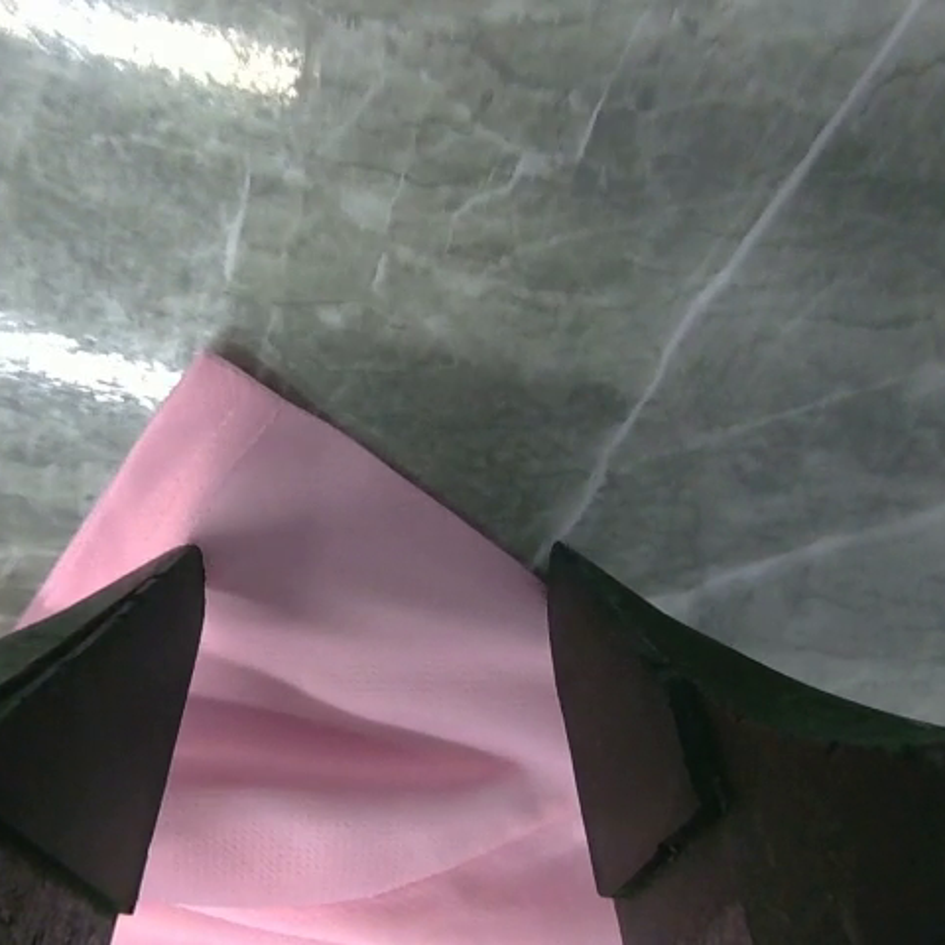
Do you know how far the fingertips are from the pink cloth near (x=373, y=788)?
(A) 5.7 centimetres (B) 3.3 centimetres

(A) 5.7 centimetres

